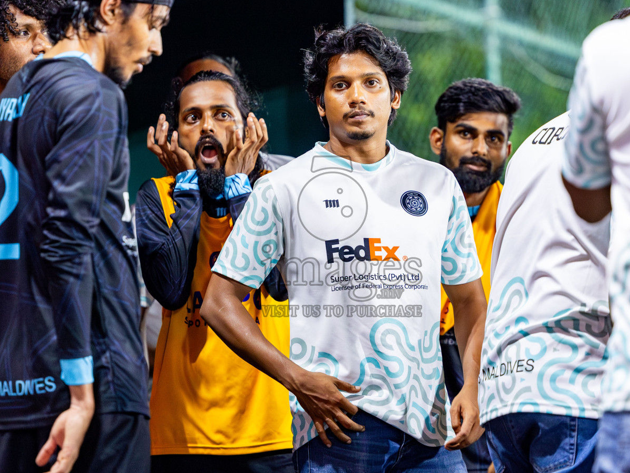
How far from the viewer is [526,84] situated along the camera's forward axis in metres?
26.1

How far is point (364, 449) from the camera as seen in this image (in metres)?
5.60

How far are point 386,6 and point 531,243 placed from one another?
16711 mm

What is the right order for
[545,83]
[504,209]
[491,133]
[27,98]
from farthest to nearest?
[545,83]
[491,133]
[504,209]
[27,98]

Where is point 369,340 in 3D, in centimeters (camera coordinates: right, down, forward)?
(19, 36, 579)

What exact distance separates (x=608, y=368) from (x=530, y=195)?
1.57 metres

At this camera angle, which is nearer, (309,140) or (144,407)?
(144,407)

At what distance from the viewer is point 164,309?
7.45 metres

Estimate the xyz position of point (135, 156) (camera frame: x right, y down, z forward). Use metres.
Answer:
(-1.11, -0.49, 10.47)

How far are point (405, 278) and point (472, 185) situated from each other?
3637 mm

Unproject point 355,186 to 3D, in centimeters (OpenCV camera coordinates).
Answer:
(15, -18, 613)

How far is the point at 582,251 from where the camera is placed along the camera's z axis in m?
4.93

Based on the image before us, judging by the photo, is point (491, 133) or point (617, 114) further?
point (491, 133)

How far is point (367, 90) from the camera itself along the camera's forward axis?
649cm

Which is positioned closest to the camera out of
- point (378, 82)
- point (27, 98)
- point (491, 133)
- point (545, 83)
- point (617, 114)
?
point (617, 114)

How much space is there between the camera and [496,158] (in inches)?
388

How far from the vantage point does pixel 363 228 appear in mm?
5967

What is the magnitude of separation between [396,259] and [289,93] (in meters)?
4.85

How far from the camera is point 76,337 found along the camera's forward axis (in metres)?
4.20

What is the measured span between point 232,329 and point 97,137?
1653 mm

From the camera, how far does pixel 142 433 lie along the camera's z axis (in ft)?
14.6

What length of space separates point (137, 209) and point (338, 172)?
175cm

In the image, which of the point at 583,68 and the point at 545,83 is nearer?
the point at 583,68
